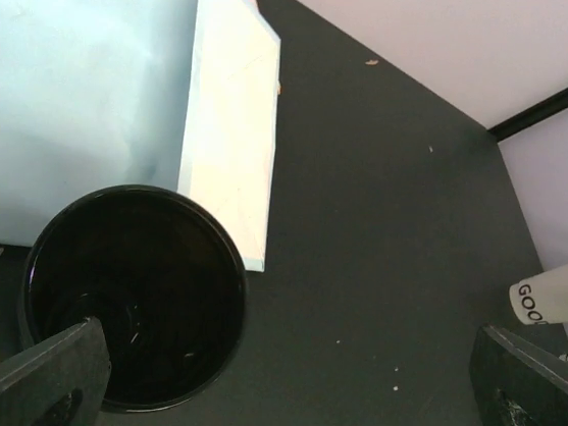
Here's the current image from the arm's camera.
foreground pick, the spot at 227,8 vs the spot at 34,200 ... spot at 34,200
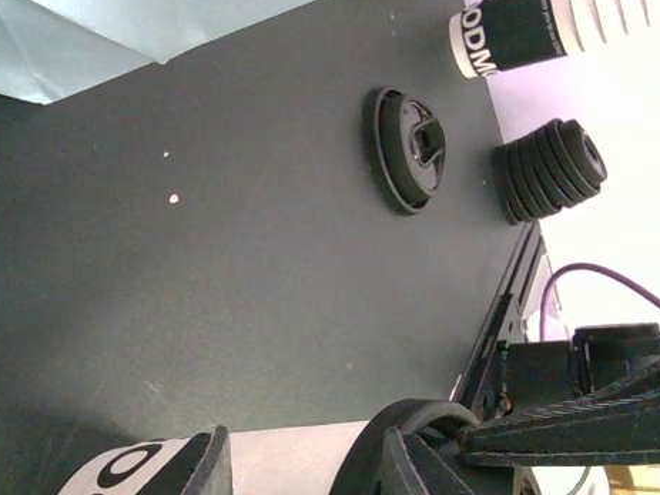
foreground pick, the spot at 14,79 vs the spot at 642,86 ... spot at 14,79
